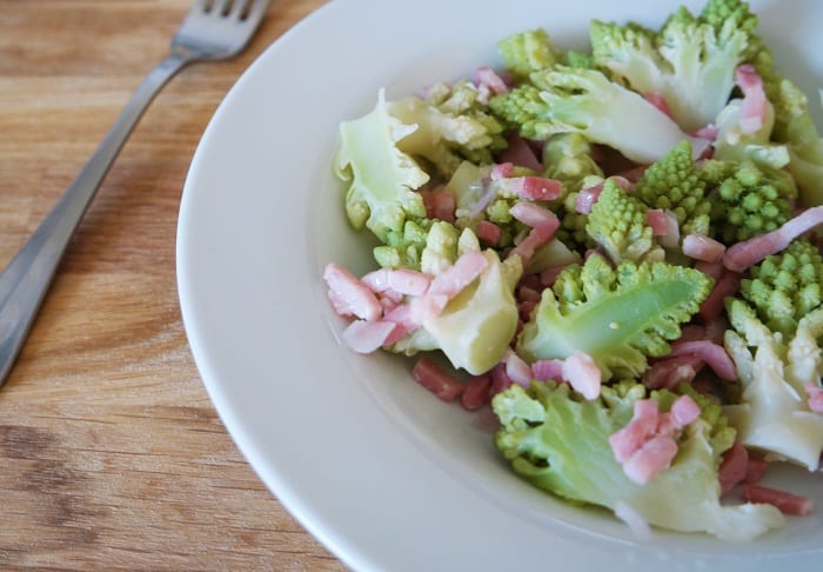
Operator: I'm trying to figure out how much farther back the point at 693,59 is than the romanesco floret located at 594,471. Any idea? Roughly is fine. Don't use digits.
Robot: Ninety millimetres
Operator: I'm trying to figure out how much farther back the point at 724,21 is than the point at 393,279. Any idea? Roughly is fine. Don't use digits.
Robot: Sixty-four millimetres
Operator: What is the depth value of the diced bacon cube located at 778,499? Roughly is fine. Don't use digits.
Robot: Three hundred one millimetres
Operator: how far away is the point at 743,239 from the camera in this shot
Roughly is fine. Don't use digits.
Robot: Three hundred forty-six millimetres
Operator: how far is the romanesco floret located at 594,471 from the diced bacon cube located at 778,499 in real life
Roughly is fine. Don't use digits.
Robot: Forty-nine millimetres
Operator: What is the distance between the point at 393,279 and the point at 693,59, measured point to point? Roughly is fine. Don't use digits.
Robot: One hundred thirty millimetres
